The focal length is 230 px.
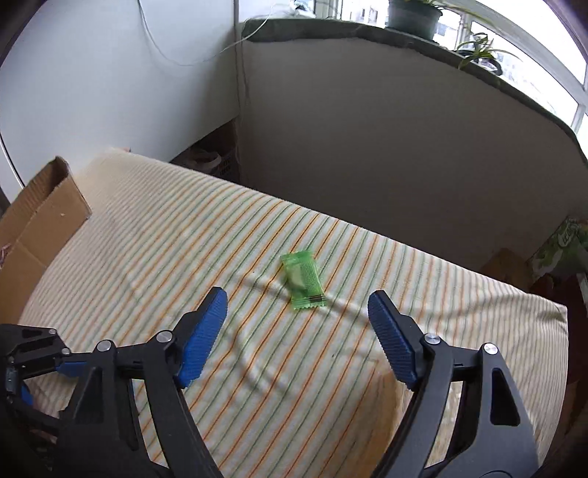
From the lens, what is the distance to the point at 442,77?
0.316 meters

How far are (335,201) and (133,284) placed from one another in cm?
63.5

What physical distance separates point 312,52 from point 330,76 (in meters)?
0.076

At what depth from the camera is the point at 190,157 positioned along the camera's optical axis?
63.9 centimetres

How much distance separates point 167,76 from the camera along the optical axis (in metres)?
0.354

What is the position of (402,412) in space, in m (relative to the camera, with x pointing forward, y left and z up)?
(0.100, -0.070, -0.118)

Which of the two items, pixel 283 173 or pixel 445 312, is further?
pixel 283 173

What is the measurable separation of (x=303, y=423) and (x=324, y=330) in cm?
6.5

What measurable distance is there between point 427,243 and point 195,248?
2.217 feet

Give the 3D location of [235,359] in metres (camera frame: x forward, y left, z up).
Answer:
(0.125, 0.038, -0.081)

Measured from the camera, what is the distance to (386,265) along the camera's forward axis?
0.172 m

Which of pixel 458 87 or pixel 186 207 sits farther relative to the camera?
pixel 458 87

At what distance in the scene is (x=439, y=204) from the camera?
1.726 ft

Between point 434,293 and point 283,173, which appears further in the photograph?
point 283,173

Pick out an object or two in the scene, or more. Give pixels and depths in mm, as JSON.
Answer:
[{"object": "green candy", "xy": [303, 281], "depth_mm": 161}]

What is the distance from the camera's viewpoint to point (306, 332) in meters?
0.138

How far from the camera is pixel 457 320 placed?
0.456 feet

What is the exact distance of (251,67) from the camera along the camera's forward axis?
50.4cm
